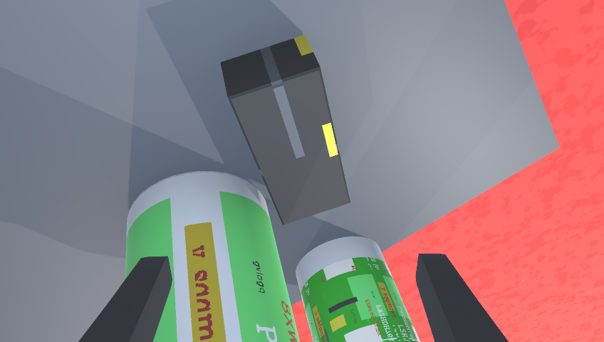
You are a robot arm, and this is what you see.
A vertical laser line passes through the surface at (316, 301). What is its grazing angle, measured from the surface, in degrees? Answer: 0°
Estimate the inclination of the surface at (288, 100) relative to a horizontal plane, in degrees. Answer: 0°
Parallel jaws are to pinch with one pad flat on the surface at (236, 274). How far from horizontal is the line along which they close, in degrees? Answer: 0°
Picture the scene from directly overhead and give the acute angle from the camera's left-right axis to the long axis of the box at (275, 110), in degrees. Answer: 77°
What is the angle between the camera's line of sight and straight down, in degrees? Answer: 47°
